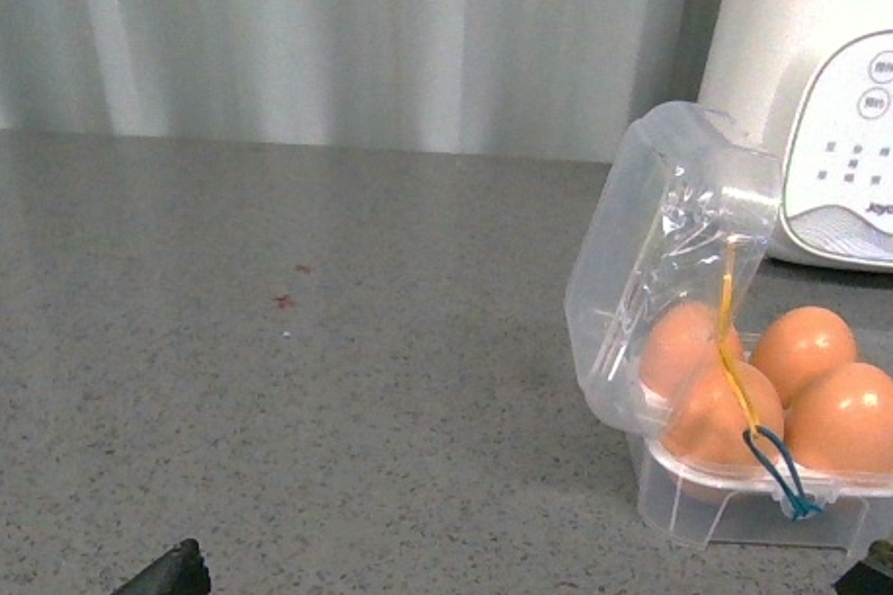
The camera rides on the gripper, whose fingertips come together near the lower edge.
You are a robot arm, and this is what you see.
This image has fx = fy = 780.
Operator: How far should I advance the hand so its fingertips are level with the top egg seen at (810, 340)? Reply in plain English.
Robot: About 19.4 cm.
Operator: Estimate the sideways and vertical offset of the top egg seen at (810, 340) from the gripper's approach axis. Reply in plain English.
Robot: Go 12.8 cm to the right and 5.8 cm down.
